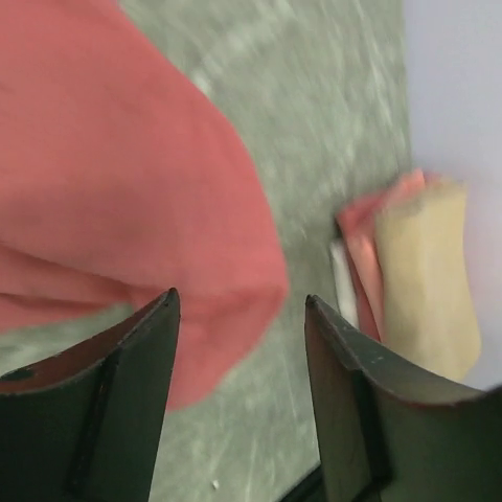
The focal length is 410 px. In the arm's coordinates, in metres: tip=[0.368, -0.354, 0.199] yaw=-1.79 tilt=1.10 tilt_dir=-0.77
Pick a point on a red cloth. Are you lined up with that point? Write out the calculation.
Red cloth: pixel (90, 185)
Where the gripper would land if lowered vertically: (77, 276)
Gap right in the image ≈ 0.003 m
Gap up in the image ≈ 0.056 m
Image right, in the arm's axes = (cos(yaw), sin(yaw)) = (cos(-1.79), sin(-1.79)) = (-0.217, -0.976)
Image up, in the arm's axes = (-sin(yaw), cos(yaw)) = (0.976, -0.217)
Move = gap right × image right + gap up × image up = 0.003 × (-0.217, -0.976) + 0.056 × (0.976, -0.217) = (0.054, -0.015) m
Target = tip + move = (0.368, -0.354) + (0.054, -0.015) = (0.422, -0.369) m
Distance to move = √(0.054² + (-0.015)²) = 0.056 m
Lined up (within 0.02 m)? 0.056 ≥ 0.02, so no
